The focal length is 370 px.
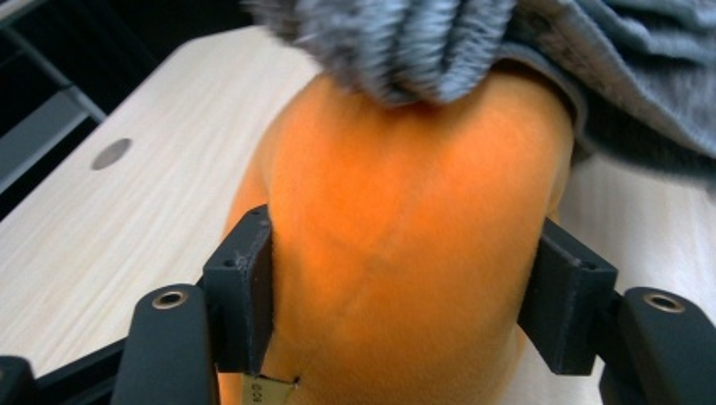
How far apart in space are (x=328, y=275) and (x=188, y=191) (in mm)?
272

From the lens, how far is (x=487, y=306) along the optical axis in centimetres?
7.6

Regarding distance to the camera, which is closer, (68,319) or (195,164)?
(68,319)

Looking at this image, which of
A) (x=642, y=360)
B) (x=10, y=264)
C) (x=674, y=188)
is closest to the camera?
(x=642, y=360)

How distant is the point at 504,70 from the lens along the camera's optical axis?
0.079 m

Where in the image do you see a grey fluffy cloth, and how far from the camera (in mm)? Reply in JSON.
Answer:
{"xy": [397, 43], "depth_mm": 65}

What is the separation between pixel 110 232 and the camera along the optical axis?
310 millimetres

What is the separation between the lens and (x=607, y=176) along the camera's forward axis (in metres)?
0.191

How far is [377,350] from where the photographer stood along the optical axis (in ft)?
0.244

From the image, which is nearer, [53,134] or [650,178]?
[650,178]

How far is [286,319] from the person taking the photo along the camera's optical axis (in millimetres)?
81

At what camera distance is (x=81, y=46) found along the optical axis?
166.1 cm

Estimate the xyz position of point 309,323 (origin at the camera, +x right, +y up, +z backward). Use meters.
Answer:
(-0.010, -0.025, -0.077)

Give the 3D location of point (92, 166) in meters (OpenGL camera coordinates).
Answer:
(-0.295, 0.041, -0.403)

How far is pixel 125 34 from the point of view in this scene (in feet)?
4.643

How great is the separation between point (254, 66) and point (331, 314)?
0.408 meters

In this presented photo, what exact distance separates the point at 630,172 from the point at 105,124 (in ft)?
1.808

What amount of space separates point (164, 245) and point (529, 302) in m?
0.266
